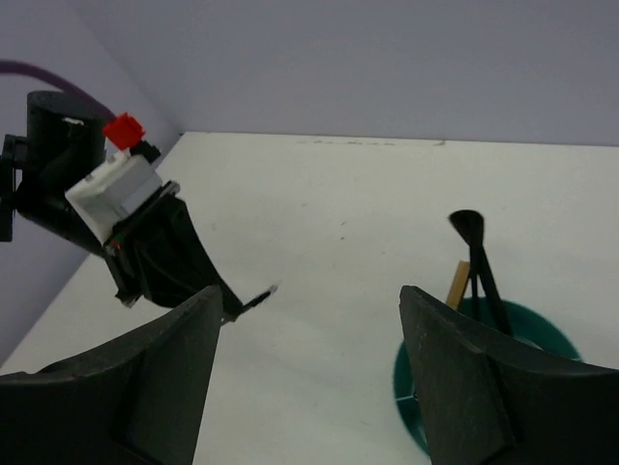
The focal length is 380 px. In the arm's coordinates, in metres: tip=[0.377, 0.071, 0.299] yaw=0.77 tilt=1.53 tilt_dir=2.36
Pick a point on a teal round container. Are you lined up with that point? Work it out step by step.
Teal round container: at (534, 329)
Going straight down, the gripper lands at: (433, 442)
Offset right in the picture: about 0.113 m
Offset up in the picture: about 0.068 m
Picture right, in the arm's axes = (cos(yaw), sin(yaw)) = (cos(0.77), sin(0.77)) = (0.718, 0.696)
Picture up, in the arm's axes = (-sin(yaw), cos(yaw)) = (-0.696, 0.718)
Move = offset right * picture right + offset up * picture up = 0.113 * (0.718, 0.696) + 0.068 * (-0.696, 0.718) = (0.034, 0.127) m
New position = tip + move = (0.377, 0.071) + (0.034, 0.127) = (0.411, 0.198) m
Length of the move = sqrt(0.034^2 + 0.127^2) = 0.131 m
Lined up (within 0.02 m)? 0.131 >= 0.02, so no
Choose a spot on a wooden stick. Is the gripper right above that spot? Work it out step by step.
Wooden stick: at (460, 278)
Going straight down, the gripper lands at: (433, 442)
Offset right in the picture: about 0.063 m
Offset up in the picture: about 0.104 m
Picture right, in the arm's axes = (cos(yaw), sin(yaw)) = (cos(0.77), sin(0.77)) = (0.718, 0.696)
Picture up, in the arm's axes = (-sin(yaw), cos(yaw)) = (-0.696, 0.718)
Move = offset right * picture right + offset up * picture up = 0.063 * (0.718, 0.696) + 0.104 * (-0.696, 0.718) = (-0.027, 0.119) m
New position = tip + move = (0.377, 0.071) + (-0.027, 0.119) = (0.350, 0.190) m
Length of the move = sqrt((-0.027)^2 + 0.119^2) = 0.122 m
Lined up (within 0.02 m)? 0.122 >= 0.02, so no
